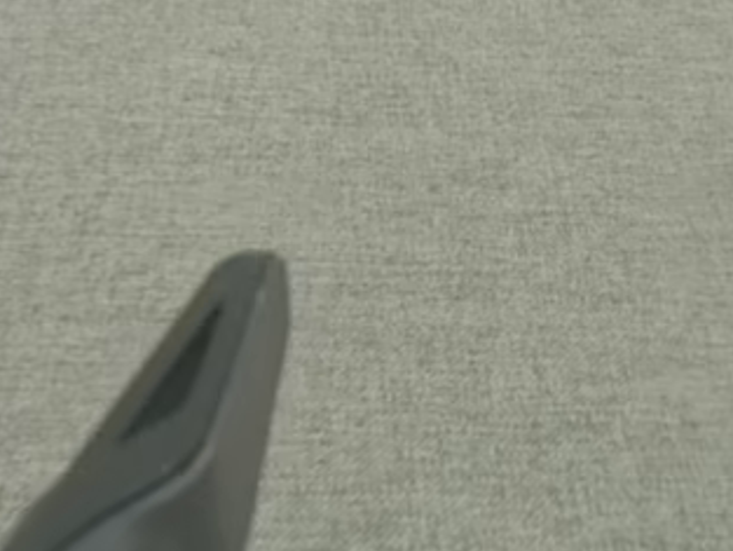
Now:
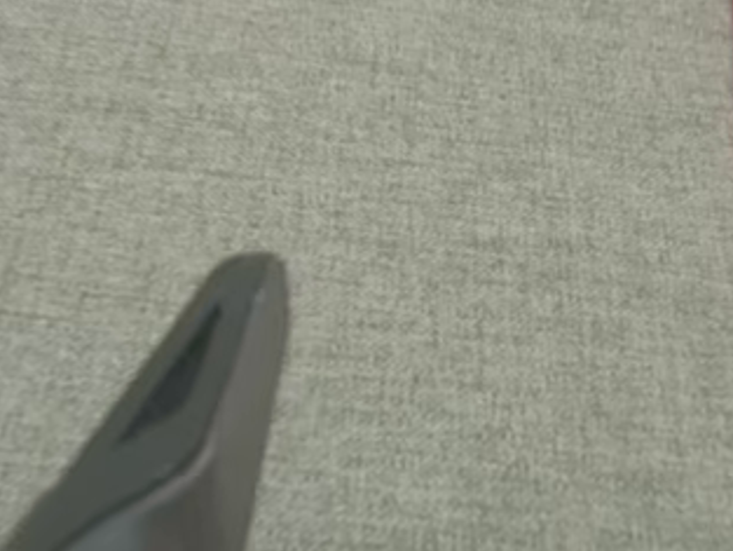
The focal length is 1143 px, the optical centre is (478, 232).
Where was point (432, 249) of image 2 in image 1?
out of view
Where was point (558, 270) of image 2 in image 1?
out of view
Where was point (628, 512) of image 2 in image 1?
out of view
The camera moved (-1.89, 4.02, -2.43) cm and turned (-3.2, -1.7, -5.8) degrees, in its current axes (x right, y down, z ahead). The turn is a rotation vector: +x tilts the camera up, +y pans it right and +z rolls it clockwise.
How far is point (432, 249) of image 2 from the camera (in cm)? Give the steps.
Match in image 1: out of view, so can't triangulate
Depth by eye ≈ 17.2 cm
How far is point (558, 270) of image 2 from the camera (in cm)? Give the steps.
Match in image 1: out of view, so can't triangulate
Depth by eye ≈ 17.4 cm
